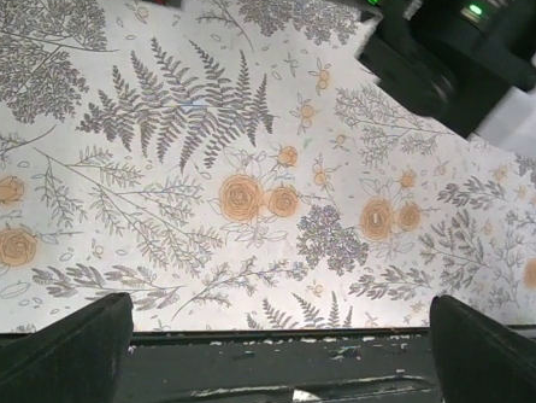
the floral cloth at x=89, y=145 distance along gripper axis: 21.0 cm
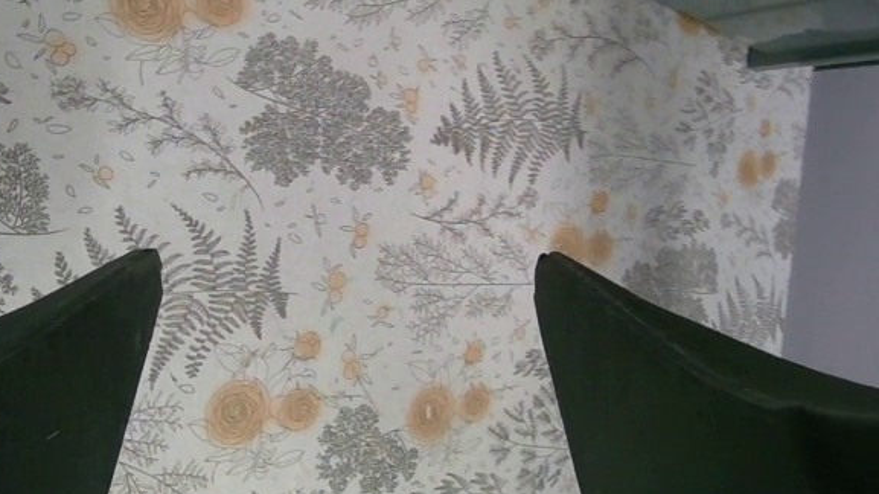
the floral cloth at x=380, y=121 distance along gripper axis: 22.4 cm
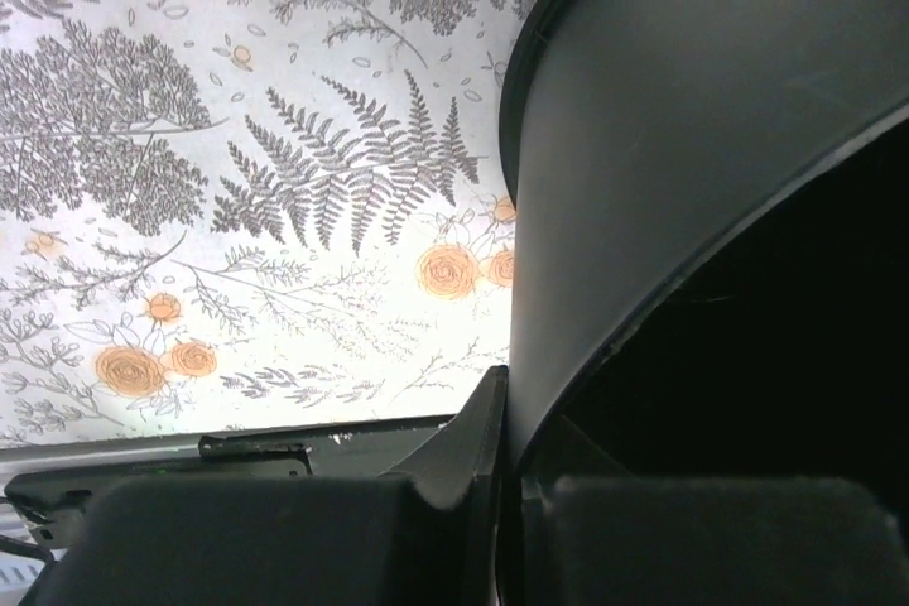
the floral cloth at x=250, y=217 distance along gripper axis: 15.9 cm
